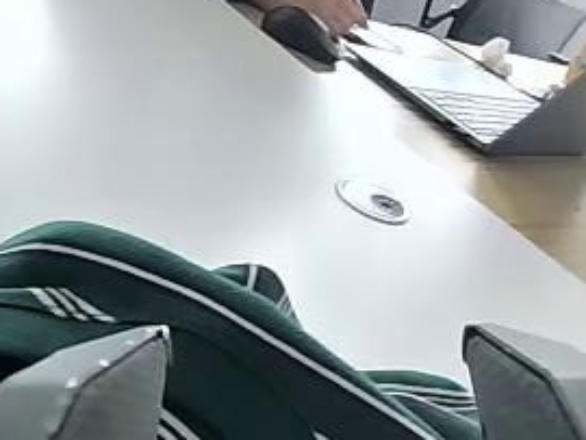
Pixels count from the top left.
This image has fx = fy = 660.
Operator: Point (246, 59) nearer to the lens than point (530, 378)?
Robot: nope
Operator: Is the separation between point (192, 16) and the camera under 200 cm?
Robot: yep
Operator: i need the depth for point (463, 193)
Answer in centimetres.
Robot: 59.9
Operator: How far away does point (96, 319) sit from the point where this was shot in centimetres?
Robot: 17.2
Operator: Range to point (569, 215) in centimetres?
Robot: 69.7
